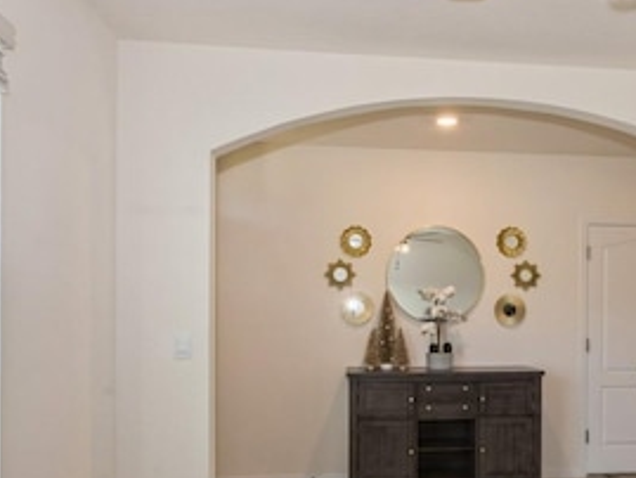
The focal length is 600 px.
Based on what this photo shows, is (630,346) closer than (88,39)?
No

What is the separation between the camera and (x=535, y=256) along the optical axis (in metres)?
4.68

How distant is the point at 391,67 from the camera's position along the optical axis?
10.4 ft

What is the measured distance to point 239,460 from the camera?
4596mm

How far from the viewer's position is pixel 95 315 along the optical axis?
2.88 meters

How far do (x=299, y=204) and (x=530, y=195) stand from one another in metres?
1.86

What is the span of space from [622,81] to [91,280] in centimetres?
282

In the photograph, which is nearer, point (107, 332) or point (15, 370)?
point (15, 370)

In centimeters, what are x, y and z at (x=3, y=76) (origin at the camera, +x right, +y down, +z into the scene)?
(-95, -48, 219)

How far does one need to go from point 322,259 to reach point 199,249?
179 centimetres

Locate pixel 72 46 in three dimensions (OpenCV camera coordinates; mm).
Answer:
(-941, -738, 2763)

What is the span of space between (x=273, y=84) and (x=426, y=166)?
6.46 ft

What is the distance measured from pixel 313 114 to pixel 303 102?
7 cm

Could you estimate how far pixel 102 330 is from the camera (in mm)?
2942

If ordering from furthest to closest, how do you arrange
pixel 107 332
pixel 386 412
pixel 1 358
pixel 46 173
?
pixel 386 412, pixel 107 332, pixel 46 173, pixel 1 358

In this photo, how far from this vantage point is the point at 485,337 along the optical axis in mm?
4610

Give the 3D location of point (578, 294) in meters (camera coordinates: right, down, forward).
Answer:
(2.16, 0.46, 4.61)

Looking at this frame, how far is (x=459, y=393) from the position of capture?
13.5 feet

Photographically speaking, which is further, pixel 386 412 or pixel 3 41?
pixel 386 412

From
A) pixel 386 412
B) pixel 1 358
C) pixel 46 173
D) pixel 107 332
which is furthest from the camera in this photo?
pixel 386 412

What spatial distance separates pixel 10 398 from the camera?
7.07 feet

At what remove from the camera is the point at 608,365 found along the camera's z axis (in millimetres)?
4499

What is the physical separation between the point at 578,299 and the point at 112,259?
348 cm
